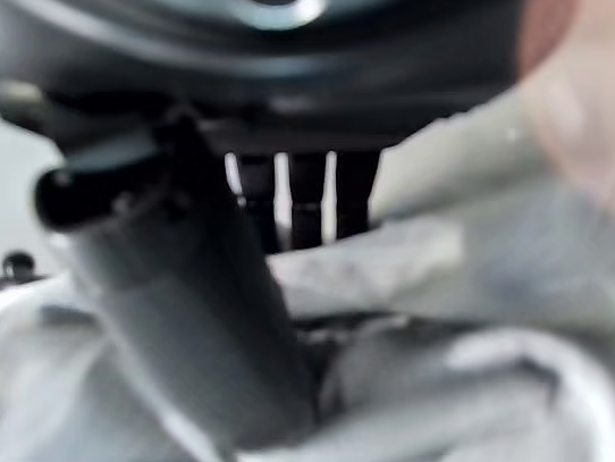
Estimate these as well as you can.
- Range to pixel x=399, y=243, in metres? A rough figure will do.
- 0.14 m
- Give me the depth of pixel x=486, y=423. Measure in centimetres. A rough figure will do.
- 9 cm
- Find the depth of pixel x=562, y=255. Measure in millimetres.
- 149 mm
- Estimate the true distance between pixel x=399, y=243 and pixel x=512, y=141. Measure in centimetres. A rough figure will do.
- 12 cm
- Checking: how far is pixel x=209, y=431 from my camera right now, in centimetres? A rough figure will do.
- 10 cm
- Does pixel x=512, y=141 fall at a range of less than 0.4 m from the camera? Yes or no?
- Yes
